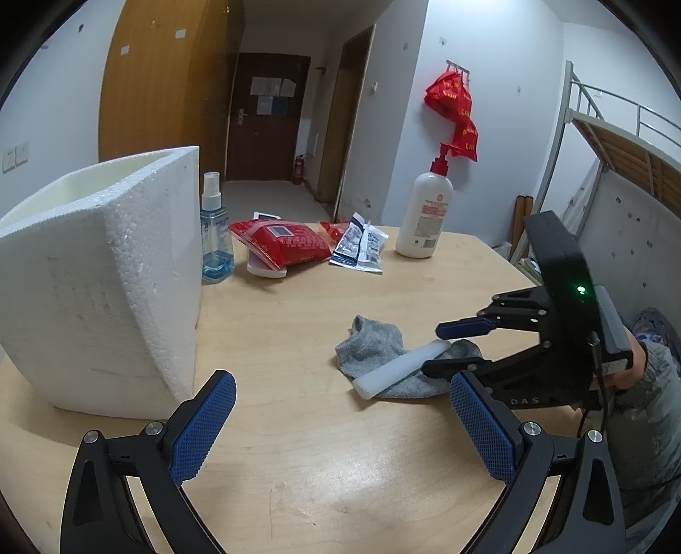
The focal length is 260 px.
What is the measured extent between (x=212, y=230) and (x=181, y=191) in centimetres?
10.7

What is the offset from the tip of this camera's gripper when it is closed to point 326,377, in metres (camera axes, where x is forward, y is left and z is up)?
(0.085, 0.013, -0.034)

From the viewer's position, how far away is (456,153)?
141.4 centimetres

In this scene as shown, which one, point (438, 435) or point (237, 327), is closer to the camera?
point (438, 435)

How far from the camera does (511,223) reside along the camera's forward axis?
2.06 meters

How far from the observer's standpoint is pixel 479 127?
4.527 ft

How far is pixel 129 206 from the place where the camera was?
78 mm

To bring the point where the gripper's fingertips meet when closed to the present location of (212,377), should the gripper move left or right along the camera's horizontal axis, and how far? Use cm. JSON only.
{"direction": "left", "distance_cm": 5.4}

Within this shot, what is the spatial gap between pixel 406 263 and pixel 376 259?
60 millimetres

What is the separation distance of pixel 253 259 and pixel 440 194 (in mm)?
289

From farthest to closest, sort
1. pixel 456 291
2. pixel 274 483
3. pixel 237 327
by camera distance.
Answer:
pixel 456 291 → pixel 237 327 → pixel 274 483

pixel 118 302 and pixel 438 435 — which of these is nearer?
pixel 118 302

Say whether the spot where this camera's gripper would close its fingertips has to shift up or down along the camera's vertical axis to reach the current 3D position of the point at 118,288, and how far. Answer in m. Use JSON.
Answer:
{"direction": "up", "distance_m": 0.038}

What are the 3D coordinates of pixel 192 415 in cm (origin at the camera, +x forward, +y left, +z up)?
(7.2, 5.1, -4.0)

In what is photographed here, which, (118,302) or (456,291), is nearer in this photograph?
(118,302)

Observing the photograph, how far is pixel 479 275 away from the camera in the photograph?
0.43 metres

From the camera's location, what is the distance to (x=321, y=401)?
0.641ft

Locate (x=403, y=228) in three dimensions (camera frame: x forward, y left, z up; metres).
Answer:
(0.404, -0.099, 0.109)

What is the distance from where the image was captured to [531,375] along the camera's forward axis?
0.451ft

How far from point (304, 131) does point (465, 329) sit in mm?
4033

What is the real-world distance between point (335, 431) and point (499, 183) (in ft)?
7.47

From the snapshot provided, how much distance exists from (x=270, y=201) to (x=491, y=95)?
250.2cm

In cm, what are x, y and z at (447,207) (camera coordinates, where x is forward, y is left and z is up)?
(38.7, -17.2, 14.5)

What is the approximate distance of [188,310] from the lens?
191 millimetres

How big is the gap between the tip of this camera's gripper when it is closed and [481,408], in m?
0.07

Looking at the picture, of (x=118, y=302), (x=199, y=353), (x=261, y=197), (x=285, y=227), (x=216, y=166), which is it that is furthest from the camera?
(x=261, y=197)

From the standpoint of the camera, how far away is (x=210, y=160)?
2053 mm
